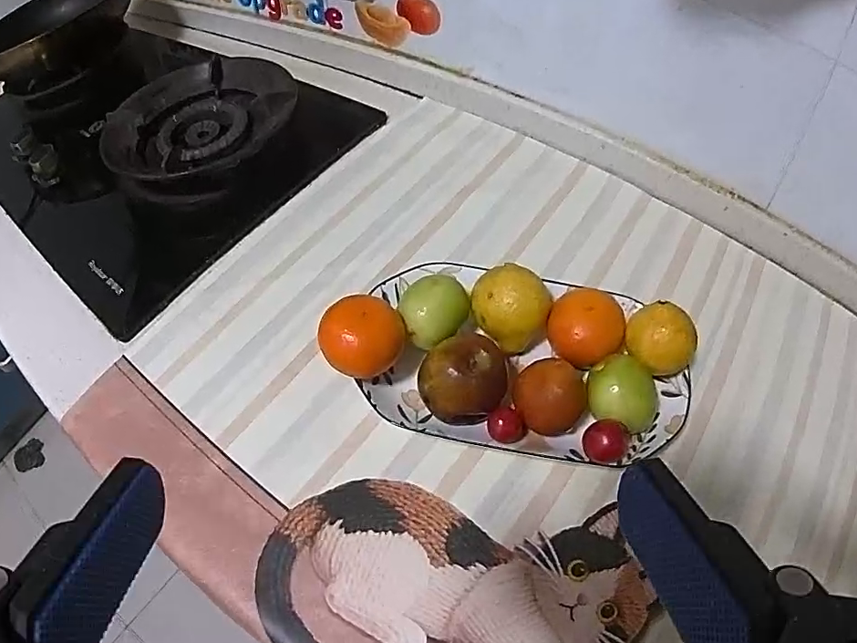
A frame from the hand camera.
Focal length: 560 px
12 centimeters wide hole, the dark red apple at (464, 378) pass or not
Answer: yes
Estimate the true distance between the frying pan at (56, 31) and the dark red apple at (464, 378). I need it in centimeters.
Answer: 72 centimeters
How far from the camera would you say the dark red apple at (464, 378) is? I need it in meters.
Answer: Close to 0.38 meters.
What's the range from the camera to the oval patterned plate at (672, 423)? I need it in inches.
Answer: The depth is 15 inches.
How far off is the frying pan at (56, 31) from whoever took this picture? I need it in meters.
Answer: Estimated at 0.63 meters.
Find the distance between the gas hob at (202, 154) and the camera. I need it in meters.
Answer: It's about 0.60 meters away.
